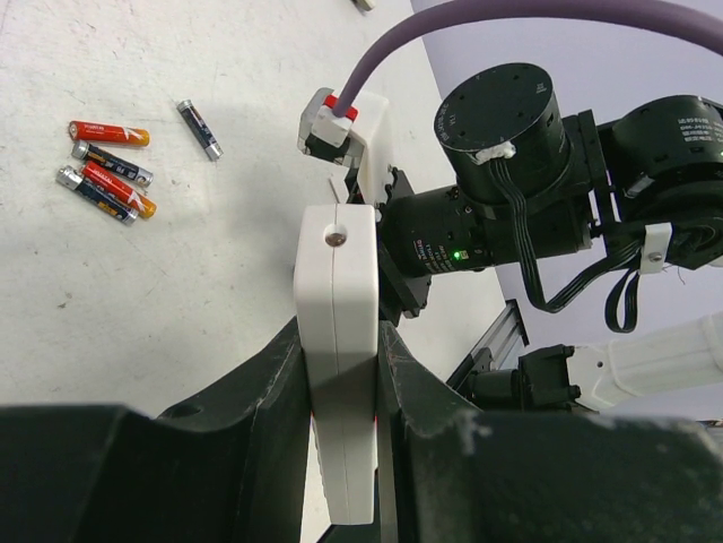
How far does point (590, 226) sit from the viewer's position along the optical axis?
248 mm

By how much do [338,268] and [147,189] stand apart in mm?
221

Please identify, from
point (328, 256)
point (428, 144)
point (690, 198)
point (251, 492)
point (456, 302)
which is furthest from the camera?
point (428, 144)

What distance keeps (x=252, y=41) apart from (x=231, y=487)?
16.35 inches

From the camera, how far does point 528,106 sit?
196mm

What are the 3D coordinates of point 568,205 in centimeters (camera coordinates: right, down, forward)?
(11.2, -3.8, 23.6)

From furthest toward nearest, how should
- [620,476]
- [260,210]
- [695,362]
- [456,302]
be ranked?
[456,302]
[695,362]
[260,210]
[620,476]

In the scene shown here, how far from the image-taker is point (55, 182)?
0.756 feet

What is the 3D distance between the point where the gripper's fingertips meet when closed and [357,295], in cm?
5.3

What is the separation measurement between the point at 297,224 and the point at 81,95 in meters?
0.179

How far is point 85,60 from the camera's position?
10.17 inches

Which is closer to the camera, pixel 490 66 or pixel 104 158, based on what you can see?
pixel 104 158

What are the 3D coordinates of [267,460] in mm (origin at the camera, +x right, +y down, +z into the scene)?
(-16, 31, 75)

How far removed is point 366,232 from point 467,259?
182 millimetres

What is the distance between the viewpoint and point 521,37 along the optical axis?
2.369 feet

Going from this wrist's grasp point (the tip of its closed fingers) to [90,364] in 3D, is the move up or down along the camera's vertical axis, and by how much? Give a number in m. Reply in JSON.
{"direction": "down", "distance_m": 0.028}

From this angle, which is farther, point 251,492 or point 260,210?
point 260,210

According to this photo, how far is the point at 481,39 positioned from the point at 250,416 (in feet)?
2.740

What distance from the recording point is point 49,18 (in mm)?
247

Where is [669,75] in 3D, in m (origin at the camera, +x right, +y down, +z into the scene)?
(0.450, -0.292, 0.637)

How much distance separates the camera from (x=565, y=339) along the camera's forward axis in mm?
810

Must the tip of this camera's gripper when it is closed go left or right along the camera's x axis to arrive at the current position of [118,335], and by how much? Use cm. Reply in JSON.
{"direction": "left", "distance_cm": 12.6}

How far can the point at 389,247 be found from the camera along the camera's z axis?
28.6cm

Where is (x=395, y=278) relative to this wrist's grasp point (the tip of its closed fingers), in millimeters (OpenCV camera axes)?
(29, -16, 144)

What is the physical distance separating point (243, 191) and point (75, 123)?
122mm

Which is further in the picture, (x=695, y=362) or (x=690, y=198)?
(x=695, y=362)

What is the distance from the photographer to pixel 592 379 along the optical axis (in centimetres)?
46.8
